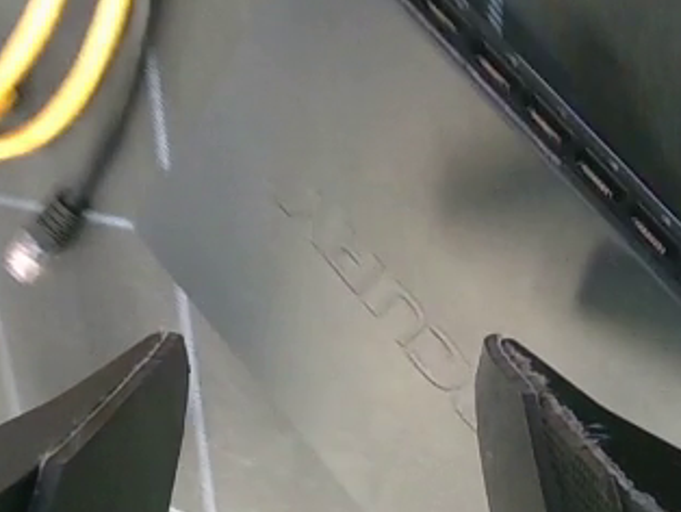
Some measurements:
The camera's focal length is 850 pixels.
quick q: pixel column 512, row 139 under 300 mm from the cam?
Yes

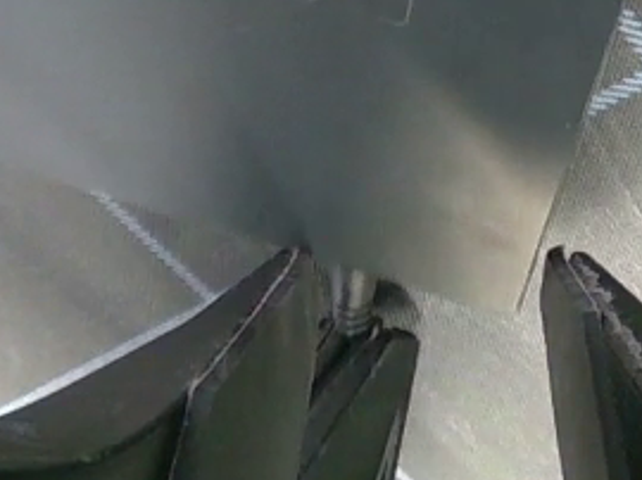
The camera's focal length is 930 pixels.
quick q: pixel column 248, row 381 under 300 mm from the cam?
Yes

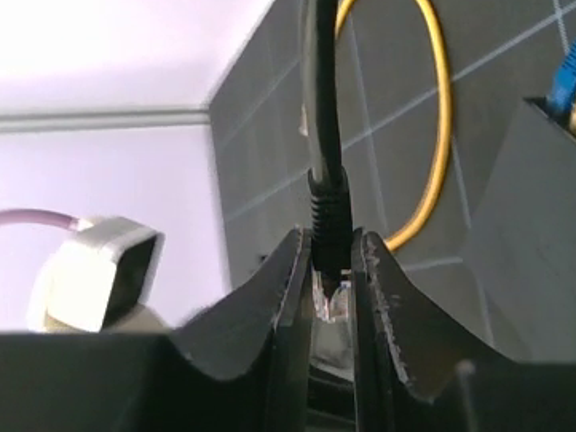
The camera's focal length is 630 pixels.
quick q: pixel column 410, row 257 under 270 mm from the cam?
No

